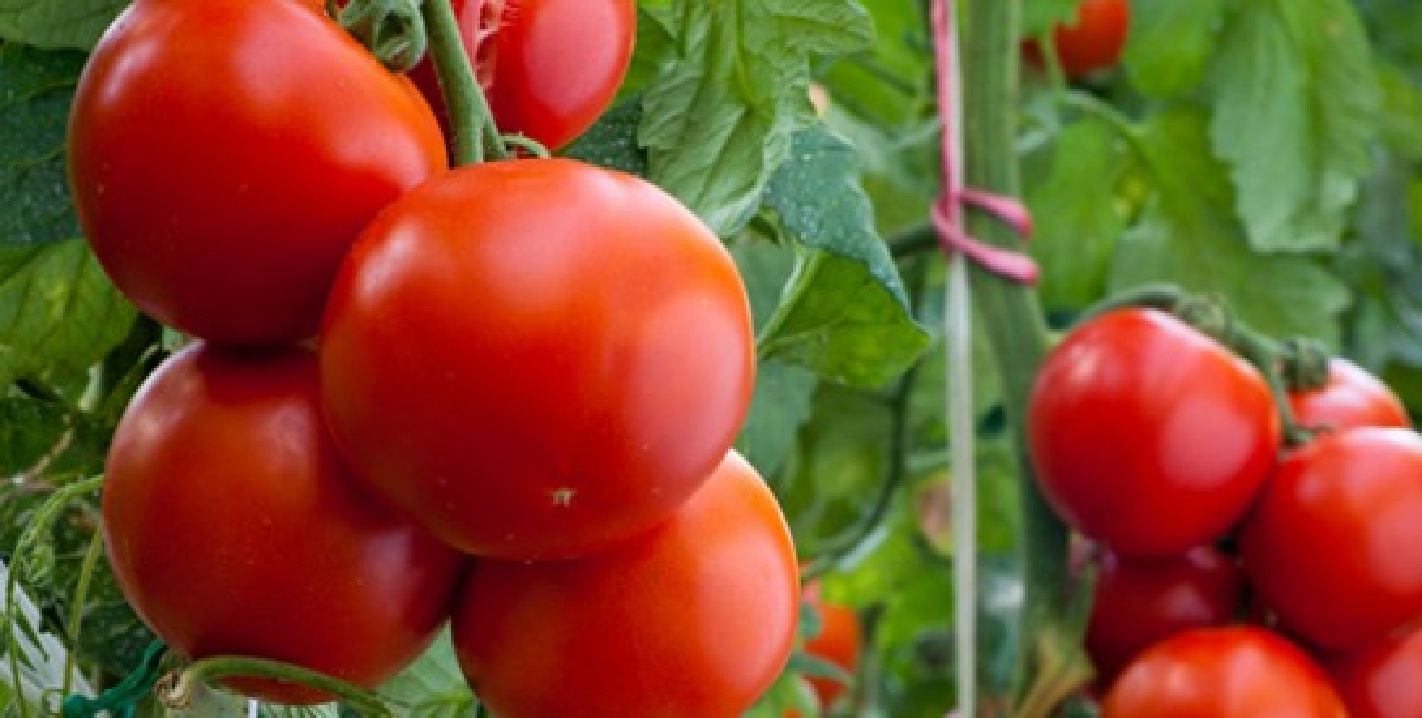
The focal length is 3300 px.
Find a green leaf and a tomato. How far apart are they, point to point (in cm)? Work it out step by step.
Green leaf: pixel (836, 272), depth: about 70.6 cm
Tomato: pixel (536, 359), depth: about 53.7 cm
Gap across the image: about 5.8 cm
Depth gap = 70.6 - 53.7 = 16.9 cm
Distance = sqrt(gap across the image^2 + depth gap^2) = sqrt(5.8^2 + 16.9^2) = 17.9 cm
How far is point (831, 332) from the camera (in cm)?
72.2
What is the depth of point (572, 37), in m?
0.617
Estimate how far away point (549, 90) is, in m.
0.617
